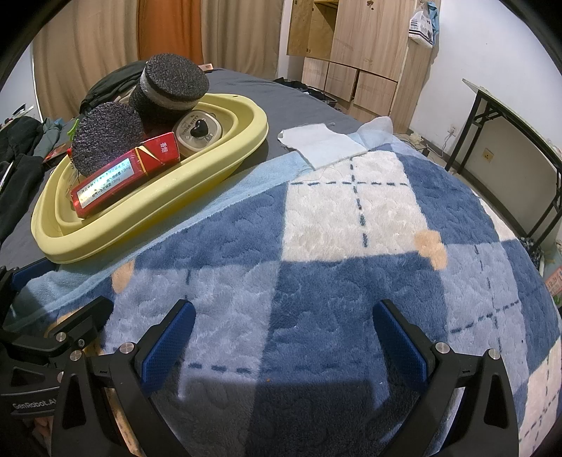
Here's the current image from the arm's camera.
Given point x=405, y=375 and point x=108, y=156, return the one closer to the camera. point x=405, y=375
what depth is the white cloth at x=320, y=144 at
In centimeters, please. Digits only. 22.3
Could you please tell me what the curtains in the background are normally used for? Curtains are normally used to cover a window, blocking light and giving privacy.
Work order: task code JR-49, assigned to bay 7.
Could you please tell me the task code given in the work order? The task code in the work order is JR-49.
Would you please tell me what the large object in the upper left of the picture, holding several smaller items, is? It is a yellow oval basin.
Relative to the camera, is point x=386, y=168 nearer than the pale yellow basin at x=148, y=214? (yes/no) No.
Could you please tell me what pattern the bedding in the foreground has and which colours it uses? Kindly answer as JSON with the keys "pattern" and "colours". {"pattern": "checked", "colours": ["blue", "light blue", "cream"]}
